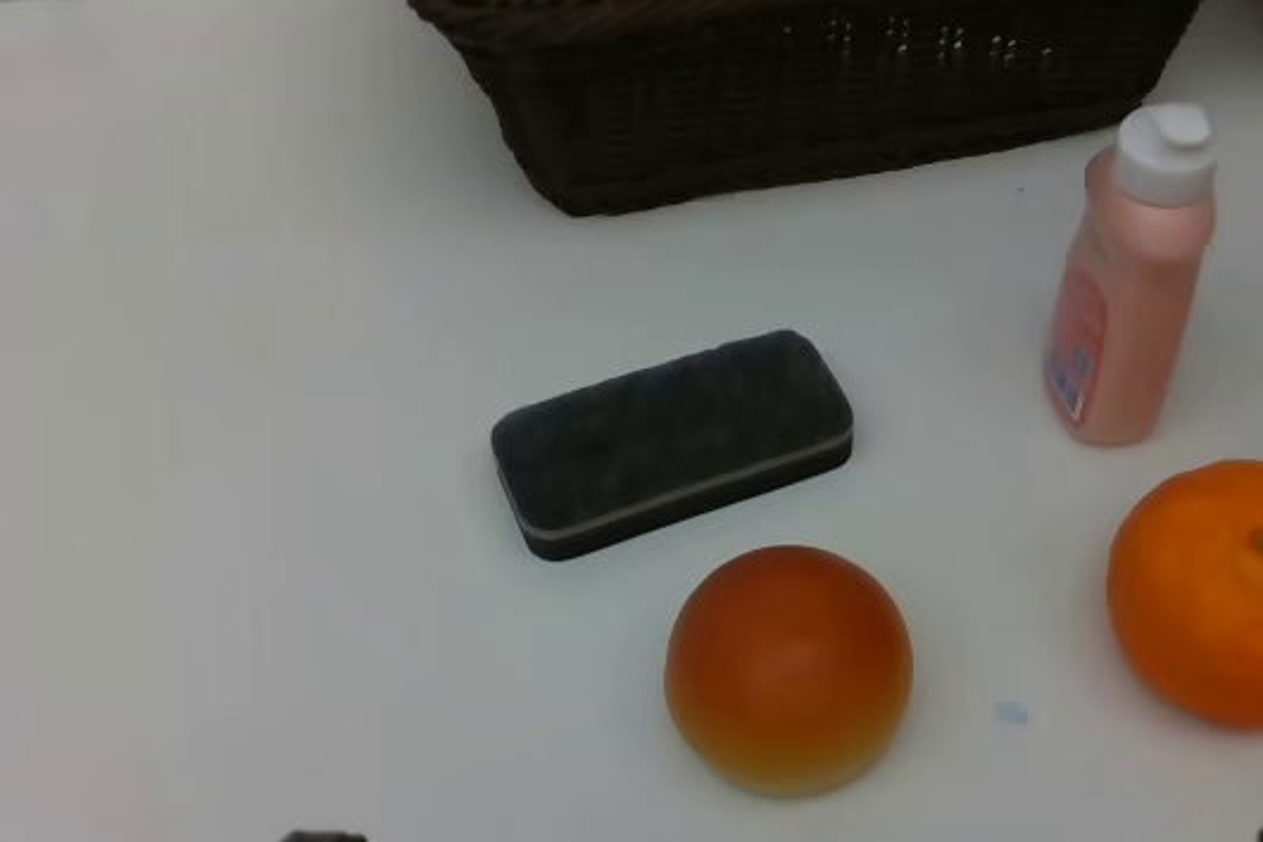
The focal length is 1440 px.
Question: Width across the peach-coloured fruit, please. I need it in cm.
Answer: 6.0

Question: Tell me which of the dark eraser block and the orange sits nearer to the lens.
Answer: orange

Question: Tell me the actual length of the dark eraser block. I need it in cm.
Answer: 10.4

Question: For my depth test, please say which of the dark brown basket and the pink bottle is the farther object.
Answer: dark brown basket

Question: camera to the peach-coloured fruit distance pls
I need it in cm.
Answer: 33.8

